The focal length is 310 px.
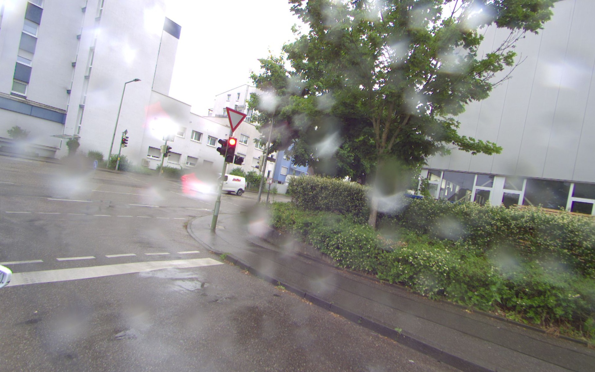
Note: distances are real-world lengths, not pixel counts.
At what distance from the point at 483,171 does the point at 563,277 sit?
38.8ft

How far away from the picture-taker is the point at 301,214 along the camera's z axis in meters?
9.56

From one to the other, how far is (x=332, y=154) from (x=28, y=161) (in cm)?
2409

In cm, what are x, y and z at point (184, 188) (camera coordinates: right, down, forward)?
(-1037, -52, 2772)

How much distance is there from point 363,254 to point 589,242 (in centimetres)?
392

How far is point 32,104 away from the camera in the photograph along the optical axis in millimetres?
29646

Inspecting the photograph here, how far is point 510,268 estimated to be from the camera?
538 centimetres

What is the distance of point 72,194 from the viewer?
44.1ft

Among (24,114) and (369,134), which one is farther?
(24,114)

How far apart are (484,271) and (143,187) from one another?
21.3 m

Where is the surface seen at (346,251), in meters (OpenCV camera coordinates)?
(1.06, 1.24, 6.85)

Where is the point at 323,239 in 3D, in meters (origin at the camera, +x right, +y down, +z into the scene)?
(0.61, 1.06, 7.51)

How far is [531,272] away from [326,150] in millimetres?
11020

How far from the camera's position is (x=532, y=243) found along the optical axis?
19.9 feet

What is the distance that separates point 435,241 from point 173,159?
36.8m

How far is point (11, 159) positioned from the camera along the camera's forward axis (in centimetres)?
2313

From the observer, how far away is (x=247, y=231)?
11.2 meters

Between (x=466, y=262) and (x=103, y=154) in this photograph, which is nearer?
(x=466, y=262)

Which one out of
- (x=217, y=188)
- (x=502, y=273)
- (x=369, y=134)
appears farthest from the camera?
(x=217, y=188)

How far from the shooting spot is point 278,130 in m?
16.5

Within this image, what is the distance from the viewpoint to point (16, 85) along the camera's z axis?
29010 mm

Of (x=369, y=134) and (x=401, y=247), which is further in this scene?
(x=369, y=134)

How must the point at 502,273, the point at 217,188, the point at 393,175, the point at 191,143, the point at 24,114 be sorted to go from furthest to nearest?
the point at 191,143, the point at 24,114, the point at 217,188, the point at 393,175, the point at 502,273
